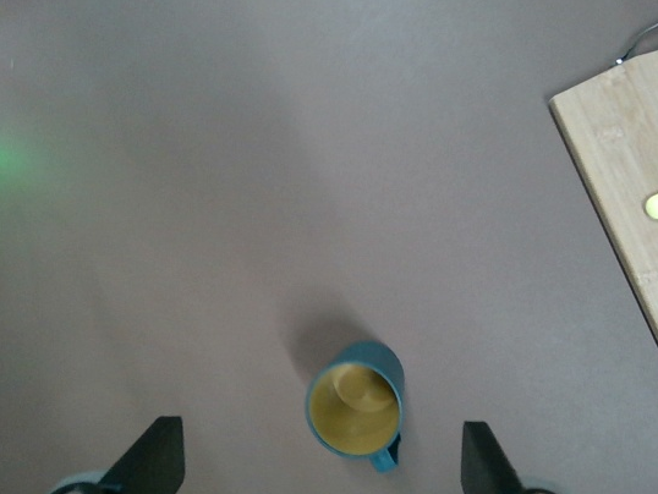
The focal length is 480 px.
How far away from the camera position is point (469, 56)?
0.456 meters

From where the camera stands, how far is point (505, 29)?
449mm

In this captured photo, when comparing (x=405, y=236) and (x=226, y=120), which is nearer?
(x=405, y=236)

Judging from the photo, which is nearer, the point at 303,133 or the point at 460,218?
the point at 460,218

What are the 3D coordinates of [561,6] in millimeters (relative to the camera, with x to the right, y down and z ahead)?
(218, -225, 438)

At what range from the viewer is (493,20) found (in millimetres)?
451

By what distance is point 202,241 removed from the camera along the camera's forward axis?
1.684 feet

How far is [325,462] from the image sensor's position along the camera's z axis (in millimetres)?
491

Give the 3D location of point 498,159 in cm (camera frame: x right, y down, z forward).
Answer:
(16.3, -8.4, 45.1)

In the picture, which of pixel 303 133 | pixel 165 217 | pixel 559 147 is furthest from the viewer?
pixel 165 217

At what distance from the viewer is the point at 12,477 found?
1.853 feet

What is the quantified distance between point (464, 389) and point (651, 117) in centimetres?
30.3

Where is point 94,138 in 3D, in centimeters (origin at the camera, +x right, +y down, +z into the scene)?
(-25.7, -11.8, 53.7)

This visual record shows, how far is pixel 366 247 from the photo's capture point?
0.478 meters

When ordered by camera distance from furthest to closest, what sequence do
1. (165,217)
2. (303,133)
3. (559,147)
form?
1. (165,217)
2. (303,133)
3. (559,147)

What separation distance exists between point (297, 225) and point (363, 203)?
0.235 feet

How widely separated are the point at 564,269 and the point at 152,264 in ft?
1.397

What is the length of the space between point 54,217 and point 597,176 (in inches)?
22.37

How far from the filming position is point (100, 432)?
0.541m

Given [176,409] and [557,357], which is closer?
[557,357]

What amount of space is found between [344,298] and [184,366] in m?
0.193

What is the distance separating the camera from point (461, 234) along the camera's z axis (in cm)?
45.9

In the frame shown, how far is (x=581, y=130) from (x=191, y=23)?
1.328 ft
